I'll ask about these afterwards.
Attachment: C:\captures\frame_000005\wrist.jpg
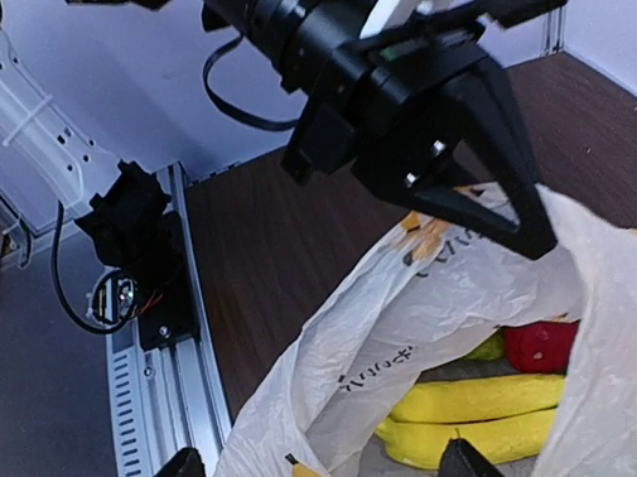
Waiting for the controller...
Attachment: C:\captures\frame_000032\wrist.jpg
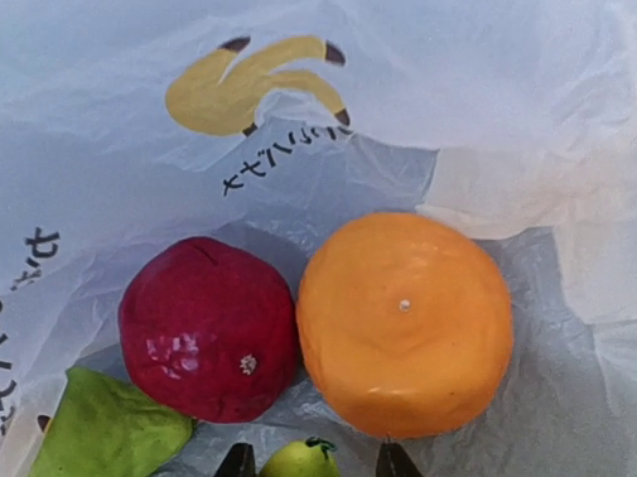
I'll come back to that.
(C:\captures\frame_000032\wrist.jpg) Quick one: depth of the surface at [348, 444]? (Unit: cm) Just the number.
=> 16.0
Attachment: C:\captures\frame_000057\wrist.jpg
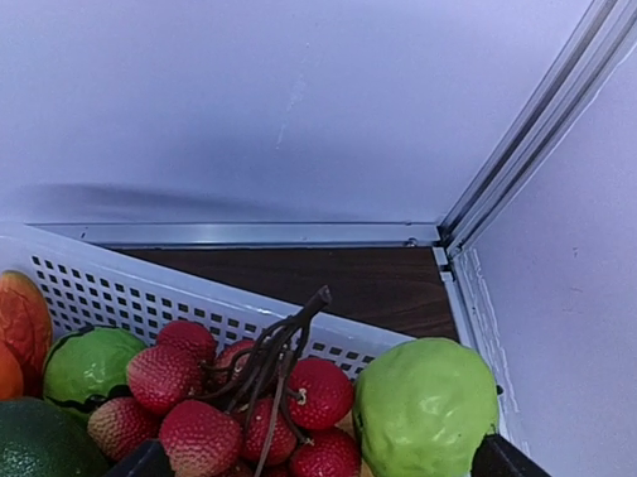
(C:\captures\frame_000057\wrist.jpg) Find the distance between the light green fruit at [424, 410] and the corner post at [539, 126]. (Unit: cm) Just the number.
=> 26.3
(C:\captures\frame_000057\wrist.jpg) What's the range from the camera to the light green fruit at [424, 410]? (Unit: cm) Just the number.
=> 17.5
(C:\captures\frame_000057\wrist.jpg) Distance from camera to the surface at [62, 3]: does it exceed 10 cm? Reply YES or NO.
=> YES.
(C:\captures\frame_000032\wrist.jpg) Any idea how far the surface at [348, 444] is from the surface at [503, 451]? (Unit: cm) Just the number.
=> 6.3
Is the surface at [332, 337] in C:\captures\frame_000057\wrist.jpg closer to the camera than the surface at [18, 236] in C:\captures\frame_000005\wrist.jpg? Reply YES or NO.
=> YES.
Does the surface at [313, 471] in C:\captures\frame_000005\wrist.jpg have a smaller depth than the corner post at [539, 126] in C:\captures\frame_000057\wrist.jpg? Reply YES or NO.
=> YES.
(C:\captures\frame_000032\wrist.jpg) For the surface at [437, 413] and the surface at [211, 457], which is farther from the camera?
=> surface at [211, 457]
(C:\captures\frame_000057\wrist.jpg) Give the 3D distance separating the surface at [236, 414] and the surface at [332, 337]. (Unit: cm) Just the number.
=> 7.3
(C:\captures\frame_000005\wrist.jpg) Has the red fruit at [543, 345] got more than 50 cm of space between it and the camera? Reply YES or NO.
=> NO.
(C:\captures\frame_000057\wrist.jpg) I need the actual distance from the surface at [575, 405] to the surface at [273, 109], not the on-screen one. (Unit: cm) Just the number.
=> 34.3
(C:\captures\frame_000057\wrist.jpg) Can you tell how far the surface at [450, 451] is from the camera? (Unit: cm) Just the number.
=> 17.1
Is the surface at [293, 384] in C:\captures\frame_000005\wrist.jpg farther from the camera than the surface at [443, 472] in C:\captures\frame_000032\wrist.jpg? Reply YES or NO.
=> YES.
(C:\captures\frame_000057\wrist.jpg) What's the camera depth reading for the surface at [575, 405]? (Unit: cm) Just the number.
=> 29.8
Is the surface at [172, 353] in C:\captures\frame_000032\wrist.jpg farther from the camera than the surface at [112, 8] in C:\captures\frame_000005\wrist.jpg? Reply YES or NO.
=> NO.
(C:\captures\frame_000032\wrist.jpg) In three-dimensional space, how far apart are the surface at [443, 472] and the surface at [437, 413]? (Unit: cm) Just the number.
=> 4.8
